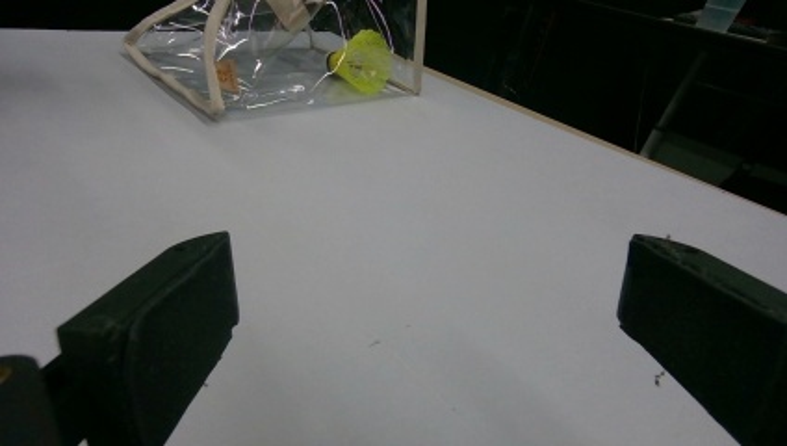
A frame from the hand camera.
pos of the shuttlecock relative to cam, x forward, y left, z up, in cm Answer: (45.7, 3.7, 18.4)
